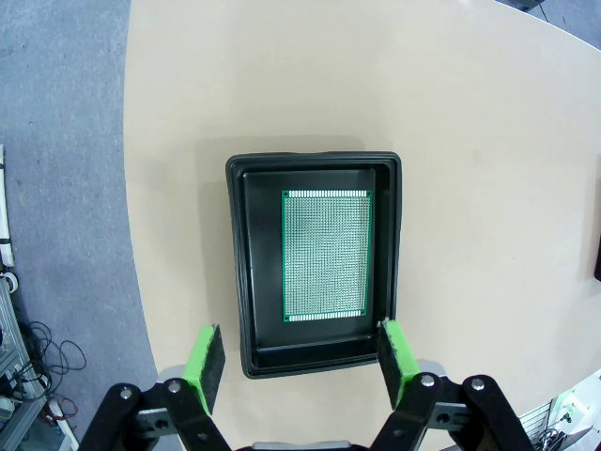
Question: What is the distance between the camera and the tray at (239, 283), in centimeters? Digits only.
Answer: 26.1

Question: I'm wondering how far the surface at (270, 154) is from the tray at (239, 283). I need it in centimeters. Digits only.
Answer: 10.2

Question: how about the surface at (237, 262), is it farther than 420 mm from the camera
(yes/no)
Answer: No.

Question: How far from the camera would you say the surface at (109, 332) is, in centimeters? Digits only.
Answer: 116.0

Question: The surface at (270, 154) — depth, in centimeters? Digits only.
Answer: 24.7

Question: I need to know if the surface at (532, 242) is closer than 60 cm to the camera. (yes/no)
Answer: Yes.

